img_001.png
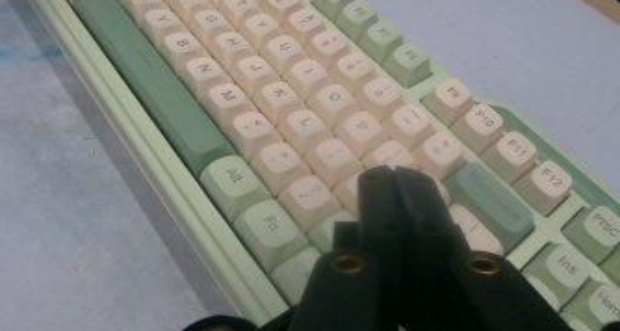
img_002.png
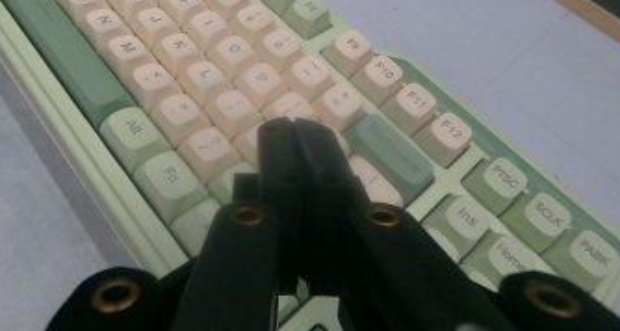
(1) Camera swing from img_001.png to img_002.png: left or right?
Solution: Right
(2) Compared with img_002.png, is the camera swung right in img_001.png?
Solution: No
